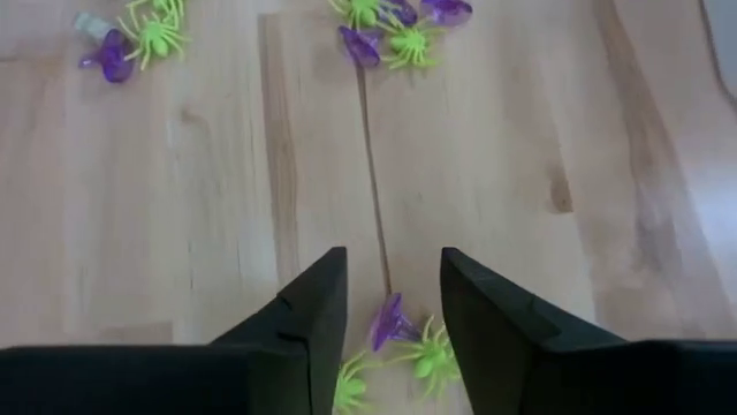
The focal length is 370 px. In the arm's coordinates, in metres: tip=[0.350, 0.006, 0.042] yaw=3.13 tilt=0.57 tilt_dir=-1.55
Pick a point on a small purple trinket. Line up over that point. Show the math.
Small purple trinket: pixel (393, 327)
Where the gripper would land: (395, 275)
Gap right in the picture ≈ -0.002 m
Gap up in the picture ≈ -0.021 m
Picture right, in the arm's axes = (cos(yaw), sin(yaw)) = (cos(3.13), sin(3.13)) = (-1.000, 0.012)
Picture up, in the arm's axes = (-sin(yaw), cos(yaw)) = (-0.012, -1.000)
Move = gap right * picture right + gap up * picture up = -0.002 * (-1.000, 0.012) + (-0.021) * (-0.012, -1.000) = (0.002, 0.021) m
New position = tip + move = (0.350, 0.006) + (0.002, 0.021) = (0.352, 0.027) m
Length of the move = sqrt(0.002^2 + 0.021^2) = 0.021 m
Already lined up (within 0.02 m)? 0.021 >= 0.02, so no
